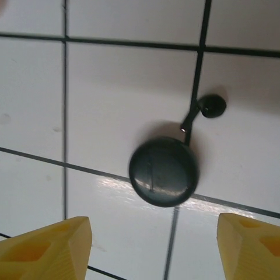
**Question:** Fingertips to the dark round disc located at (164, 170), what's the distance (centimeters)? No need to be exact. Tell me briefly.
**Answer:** I'd put it at 6 cm.

